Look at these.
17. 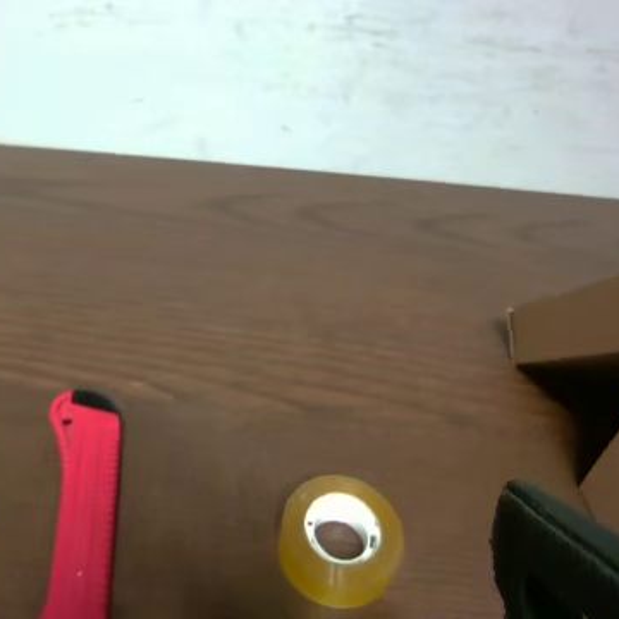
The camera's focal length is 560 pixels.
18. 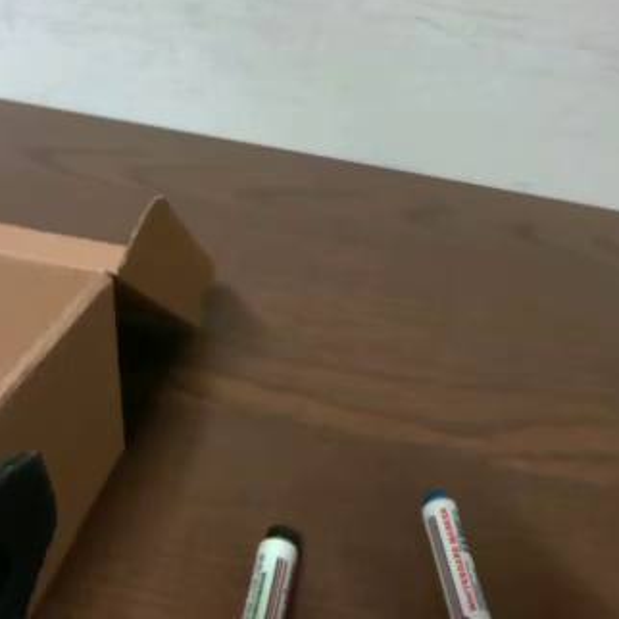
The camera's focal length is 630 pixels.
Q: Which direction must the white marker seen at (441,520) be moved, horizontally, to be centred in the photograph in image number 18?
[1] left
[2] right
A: [1]
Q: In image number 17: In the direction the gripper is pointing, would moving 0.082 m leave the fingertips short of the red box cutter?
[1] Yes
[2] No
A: [1]
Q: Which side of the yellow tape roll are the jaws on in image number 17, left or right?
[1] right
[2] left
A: [2]
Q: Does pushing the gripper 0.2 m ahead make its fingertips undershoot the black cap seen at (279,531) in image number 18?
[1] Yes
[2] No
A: [2]
